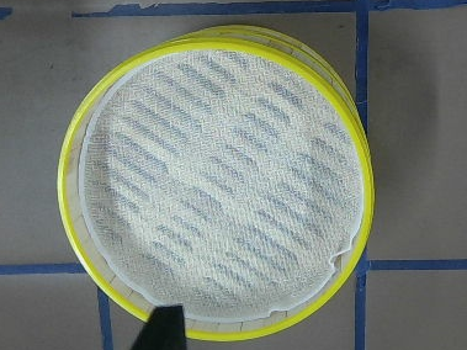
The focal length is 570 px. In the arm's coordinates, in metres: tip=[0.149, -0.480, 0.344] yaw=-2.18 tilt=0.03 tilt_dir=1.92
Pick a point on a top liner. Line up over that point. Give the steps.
Top liner: at (218, 185)
Where the gripper would land: (337, 140)
Offset right in the image ≈ -0.089 m
Offset up in the image ≈ -0.034 m
Image right, in the arm's axes = (cos(yaw), sin(yaw)) = (cos(-2.18), sin(-2.18)) = (-0.572, -0.820)
Image up, in the arm's axes = (-sin(yaw), cos(yaw)) = (0.820, -0.572)
Move = offset right × image right + offset up × image up = -0.089 × (-0.572, -0.820) + (-0.034) × (0.820, -0.572) = (0.023, 0.092) m
Target = tip + move = (0.149, -0.480) + (0.023, 0.092) = (0.172, -0.388) m
Distance to move = √(0.023² + 0.092²) = 0.095 m
Lined up before moving (within 0.02 m)? 0.095 ≥ 0.02, so no
